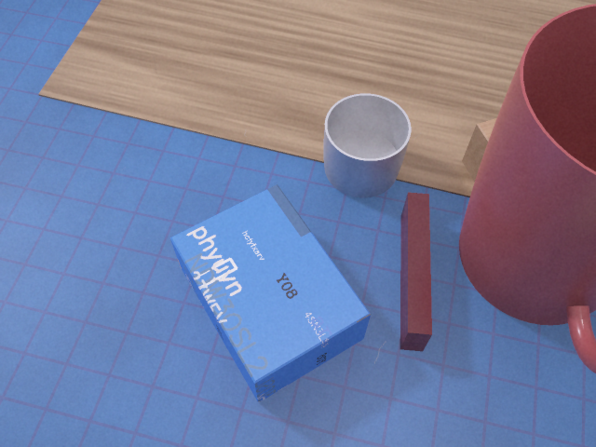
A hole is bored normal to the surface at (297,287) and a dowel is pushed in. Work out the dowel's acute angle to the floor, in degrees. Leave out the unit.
90
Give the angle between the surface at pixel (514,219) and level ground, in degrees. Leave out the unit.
88
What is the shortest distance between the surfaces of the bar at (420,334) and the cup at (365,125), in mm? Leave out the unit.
16
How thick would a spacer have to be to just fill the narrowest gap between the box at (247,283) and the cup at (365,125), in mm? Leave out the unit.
37
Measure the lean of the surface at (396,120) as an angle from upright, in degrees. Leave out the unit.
1
